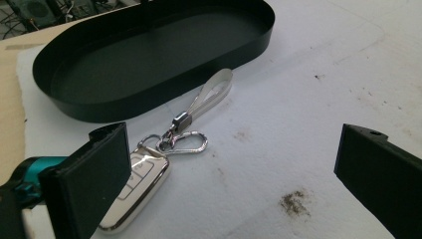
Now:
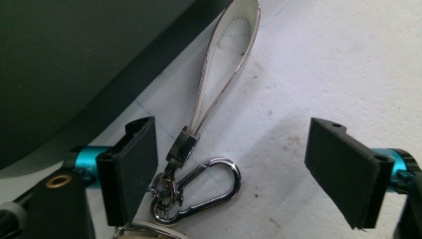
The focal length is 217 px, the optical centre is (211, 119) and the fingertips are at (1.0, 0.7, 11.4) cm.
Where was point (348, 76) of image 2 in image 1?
[277, 112]
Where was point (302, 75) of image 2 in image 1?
[252, 107]
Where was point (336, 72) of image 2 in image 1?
[271, 109]
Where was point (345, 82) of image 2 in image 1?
[275, 114]
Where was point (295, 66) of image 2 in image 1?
[249, 103]
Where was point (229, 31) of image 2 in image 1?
[218, 84]
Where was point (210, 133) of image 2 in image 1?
[197, 123]
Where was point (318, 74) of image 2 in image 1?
[261, 108]
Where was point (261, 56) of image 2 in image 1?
[232, 96]
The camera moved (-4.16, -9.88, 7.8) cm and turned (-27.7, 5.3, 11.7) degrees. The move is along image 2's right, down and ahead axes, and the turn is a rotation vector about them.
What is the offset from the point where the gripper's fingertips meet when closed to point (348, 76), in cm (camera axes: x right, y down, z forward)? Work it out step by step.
In image 1: (277, 112)
Lens distortion: small
Without the rotation = (277, 112) rotated by (27.7, -5.3, -11.7) degrees = (249, -16)
Disparity in x = 249 - 348 = -99 px
Pixels from centre = 249 - 211 = 38 px
Depth = (focal length * move right - pixels from centre * move ahead) / disparity = (217 * (-4.16) - 38 * 7.8) / (-99) = (-902.72 - 296.4) / (-99) = -1199.12 / (-99) = 12.1 cm
Right of the camera ≈ 7.8 cm
Down from the camera ≈ -2.4 cm
From the fingertips = (right, down, depth) - fingertips = (7.8, -2.4, 12.1) - (1.0, 0.7, 11.4) = (6.8, -3.1, 0.7) cm
Would the fingertips close on that exact spot? no
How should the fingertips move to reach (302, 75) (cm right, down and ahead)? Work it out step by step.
In image 1: (252, 107)
Lens distortion: small
Without the rotation = (252, 107) rotated by (27.7, -5.3, -11.7) degrees = (221, -17)
Disparity in y = -17 - 75 = -92 px
Pixels from centre = -17 - 119 = -136 px
Depth = (focal length * move down - pixels from centre * move ahead) / disparity = (217 * (-9.88) - (-136) * 7.8) / (-92) = (-2143.96 - (-1060.8)) / (-92) = -1083.16 / (-92) = 11.8 cm
Right of the camera = (x - centre x) * depth / focal length = (302 - 211) * 11.8 / 217 = 4.9 cm
Down from the camera = (y - centre y) * depth / focal length = (75 - 119) * 11.8 / 217 = -2.4 cm
From the fingertips = (right, down, depth) - fingertips = (4.9, -2.4, 11.8) - (1.0, 0.7, 11.4) = (3.9, -3.1, 0.4) cm
Would the fingertips close on that exact spot? no
